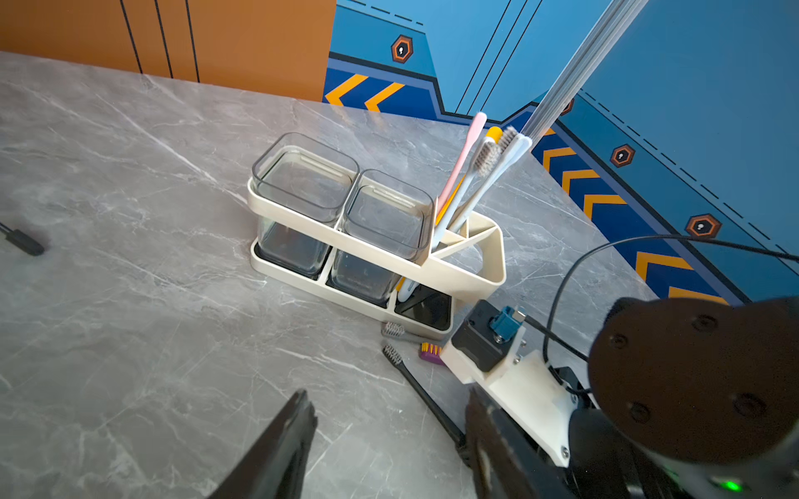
Input: can u tell if the toothbrush @ (520,142) is left or right of gripper
Use a full sentence.
Output: To reach the toothbrush @ (520,142), the hand has to go right.
Input: For alignment with the toothbrush @ (520,142), how much vertical motion in the tool frame does the gripper need? In cm, please. Use a full sentence.
Output: Measured in the wrist cam image, the toothbrush @ (520,142)'s vertical distance from the end effector's aim line is 5.5 cm up.
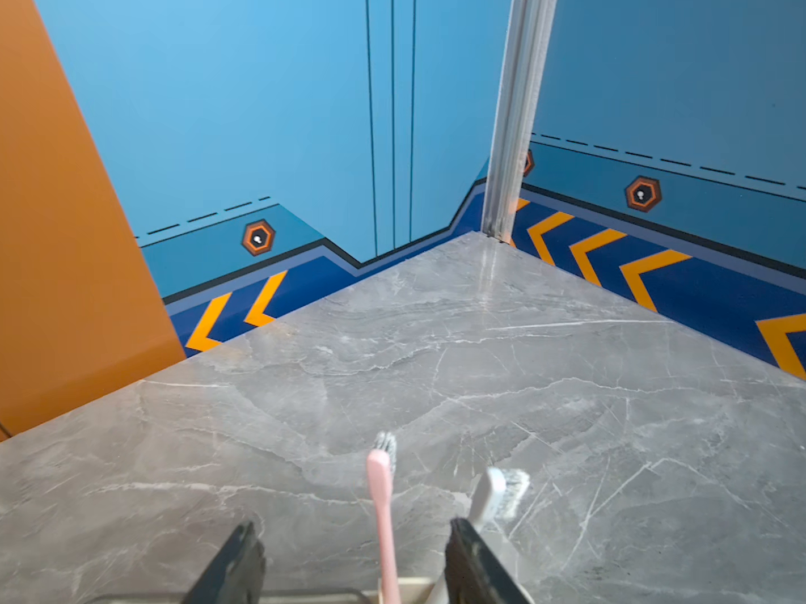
Input: can u tell if the white toothbrush @ (504,484) is left or right of gripper
Use a full sentence.
Output: To reach the white toothbrush @ (504,484), the hand has to go right.
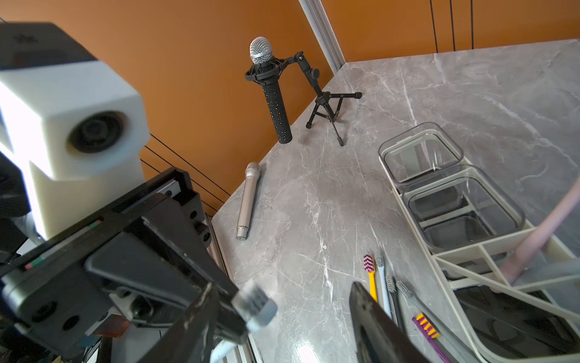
Input: can u tell if the grey brush @ (452,339) is left or right of gripper
Use a full sentence.
Output: To reach the grey brush @ (452,339), the hand has to go right.
